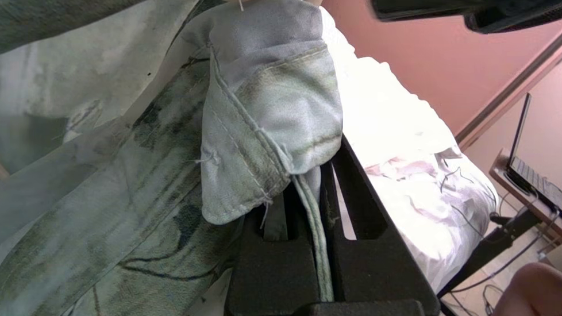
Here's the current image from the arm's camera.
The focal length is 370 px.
please estimate depth for the spot at pixel column 497, row 209
Report lengths in m. Leave out the unit. 1.288
The spot at pixel column 467, row 105 vs the spot at pixel column 434, row 188: is the first one farther from the camera? Reply YES or NO. YES.
Give the depth of the spot at pixel column 369, row 94 relative to the camera. Report lengths in m. Leave out the unit. 1.103
depth check: the spot at pixel column 500, row 216 beyond the spot at pixel column 401, row 160? Reply YES or NO. YES.
Tell me the distance between the camera and the spot at pixel column 384, row 160. Report lengths in m. Leave out the unit. 0.996
